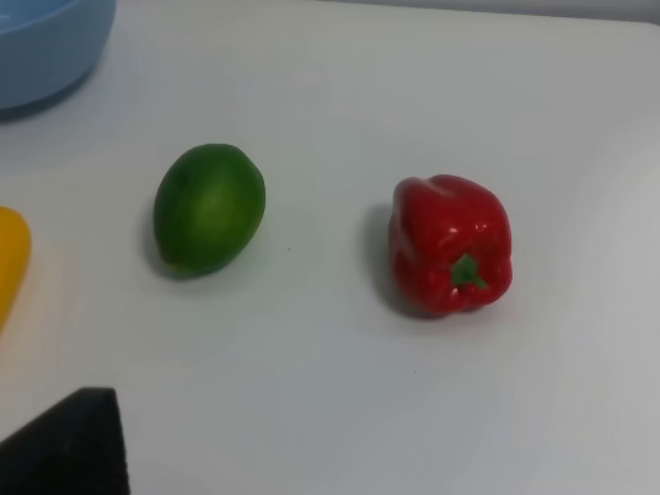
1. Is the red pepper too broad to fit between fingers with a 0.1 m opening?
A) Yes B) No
B)
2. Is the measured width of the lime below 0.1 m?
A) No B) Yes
B)
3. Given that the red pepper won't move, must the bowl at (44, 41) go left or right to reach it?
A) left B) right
B)
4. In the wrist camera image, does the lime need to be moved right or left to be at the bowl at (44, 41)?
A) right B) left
B)
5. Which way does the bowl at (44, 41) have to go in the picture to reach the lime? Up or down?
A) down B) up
A)
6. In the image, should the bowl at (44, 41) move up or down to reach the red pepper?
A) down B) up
A)
